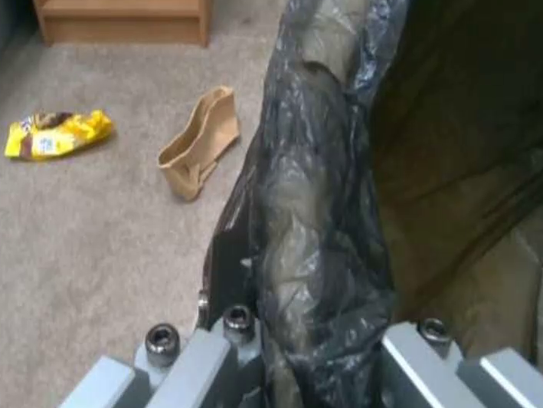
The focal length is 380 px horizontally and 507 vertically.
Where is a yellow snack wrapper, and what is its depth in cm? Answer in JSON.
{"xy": [44, 136], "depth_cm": 66.3}
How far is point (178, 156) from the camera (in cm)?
59.2
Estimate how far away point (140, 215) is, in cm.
59.3
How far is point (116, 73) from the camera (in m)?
0.829
